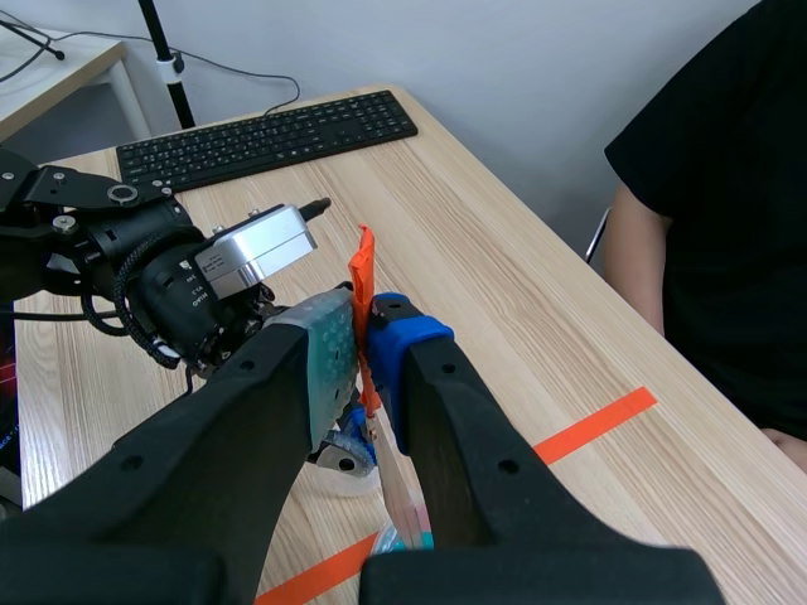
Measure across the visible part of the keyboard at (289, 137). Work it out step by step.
True span ≈ 42.1 cm
Endpoints: (121, 175), (405, 112)
Apparent span = √((405 − 121)² + (175 − 112)²) = 291 px
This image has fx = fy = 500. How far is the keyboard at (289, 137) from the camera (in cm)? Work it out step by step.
Depth = focal length × true span ÷ apparent span = 500 × 42.1 ÷ 291 = 72.3 cm
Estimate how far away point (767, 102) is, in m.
0.514
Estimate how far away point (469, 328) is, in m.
0.536
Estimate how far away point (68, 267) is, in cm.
29.1
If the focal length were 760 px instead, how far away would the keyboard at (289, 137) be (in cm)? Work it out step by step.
Depth = focal length × true span ÷ apparent span = 760 × 42.1 ÷ 291 = 110.0 cm
